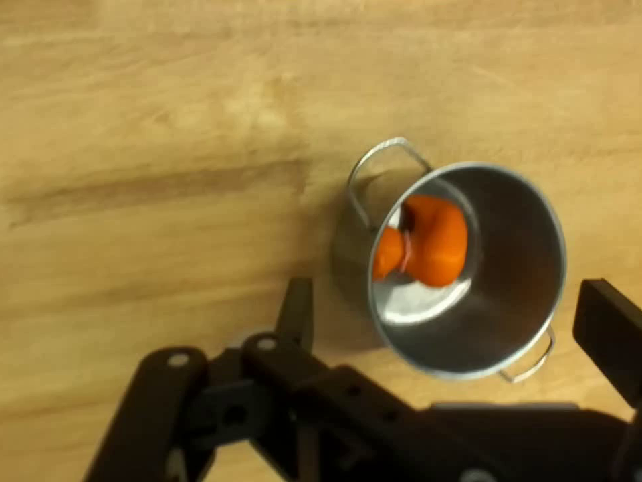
Of the two, point (636, 122) and the rubber duck located at (441, 244), the farther is point (636, 122).
Along the camera's viewing axis, point (212, 146) is 24 cm out.
Between the rubber duck located at (441, 244) and point (495, 410), the distance is 15 cm.
The distance from the camera to point (57, 300) is 23 cm.
In the depth comparison of point (497, 383) and point (399, 421), the closer one is point (399, 421).
From the lens, point (166, 27) is about 23 cm away.
From the lens, point (495, 410) is about 9 cm away.
